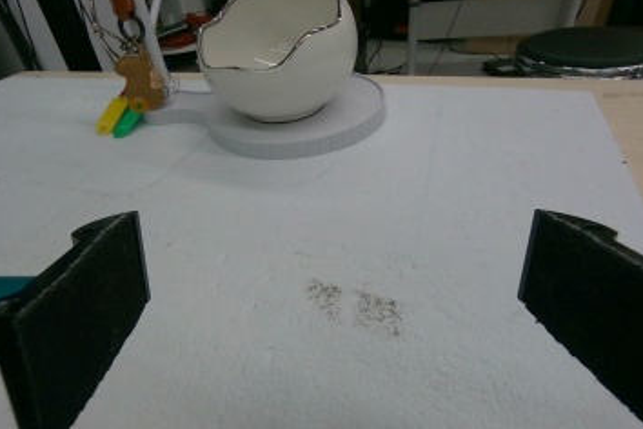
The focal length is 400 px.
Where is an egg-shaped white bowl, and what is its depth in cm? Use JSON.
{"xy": [278, 40], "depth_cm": 37.5}
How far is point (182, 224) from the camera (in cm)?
26.8
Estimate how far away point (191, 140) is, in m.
0.37
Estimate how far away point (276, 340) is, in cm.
18.7
